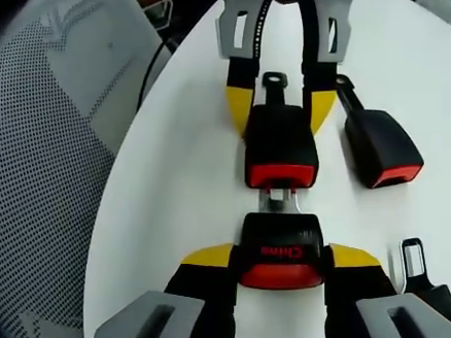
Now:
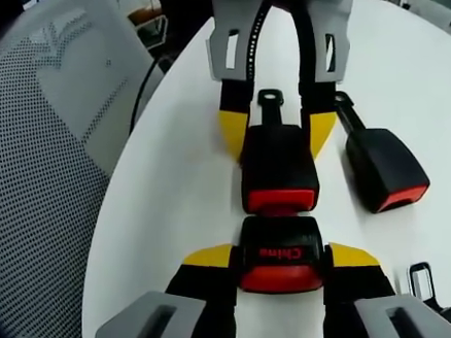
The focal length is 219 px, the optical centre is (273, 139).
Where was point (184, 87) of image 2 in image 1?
[191, 66]
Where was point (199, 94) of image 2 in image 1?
[205, 73]
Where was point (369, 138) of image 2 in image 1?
[367, 118]
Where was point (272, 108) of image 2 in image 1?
[276, 90]
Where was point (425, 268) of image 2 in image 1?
[417, 244]
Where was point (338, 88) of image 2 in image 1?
[339, 70]
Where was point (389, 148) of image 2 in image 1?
[386, 129]
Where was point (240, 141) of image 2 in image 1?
[245, 117]
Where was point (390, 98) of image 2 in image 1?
[390, 84]
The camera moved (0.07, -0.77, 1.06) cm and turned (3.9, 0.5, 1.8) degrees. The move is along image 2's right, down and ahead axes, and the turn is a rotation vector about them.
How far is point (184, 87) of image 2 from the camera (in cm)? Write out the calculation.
Same point in image 1: (191, 66)
Lens distortion: too large to triangulate
Depth by eye ≈ 25.8 cm
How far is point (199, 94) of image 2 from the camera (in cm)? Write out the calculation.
Same point in image 1: (205, 73)
Lens distortion: too large to triangulate
Depth by eye ≈ 24.6 cm
